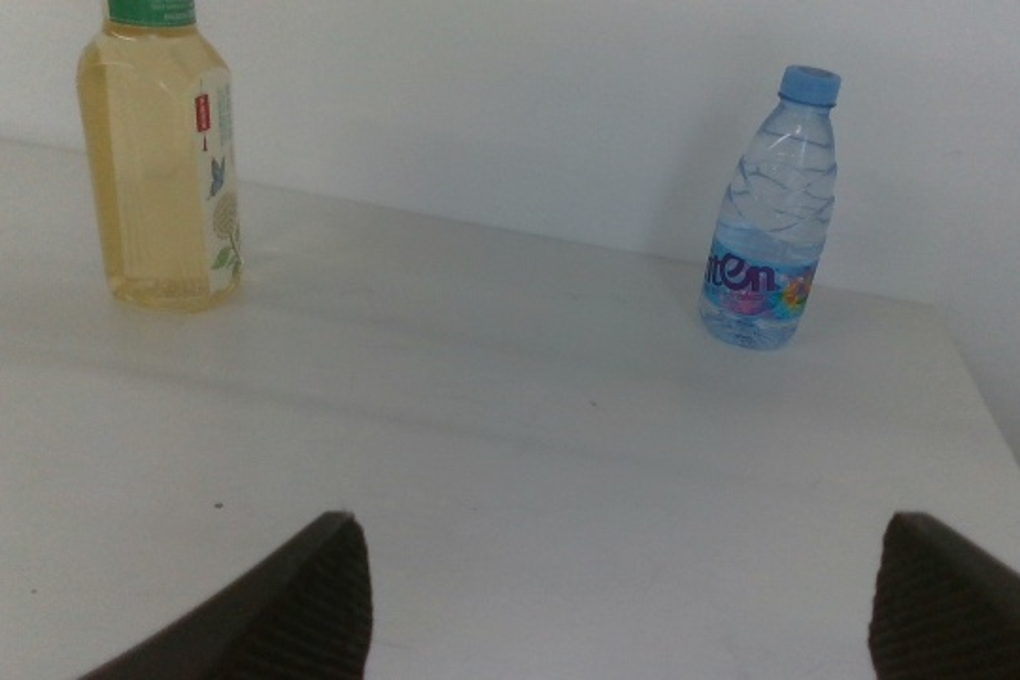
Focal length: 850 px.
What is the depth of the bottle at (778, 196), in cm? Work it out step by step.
Real size ≈ 16.9 cm
Opposite edges: (743, 346), (809, 67)
Size in the image = √((809 − 743)² + (346 − 67)²) = 287 px
Distance from the camera = focal length × real size / size in the image = 850 × 16.9 / 287 = 50.1 cm
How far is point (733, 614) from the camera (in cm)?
34.0
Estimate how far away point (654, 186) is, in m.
0.629
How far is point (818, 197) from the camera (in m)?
0.496
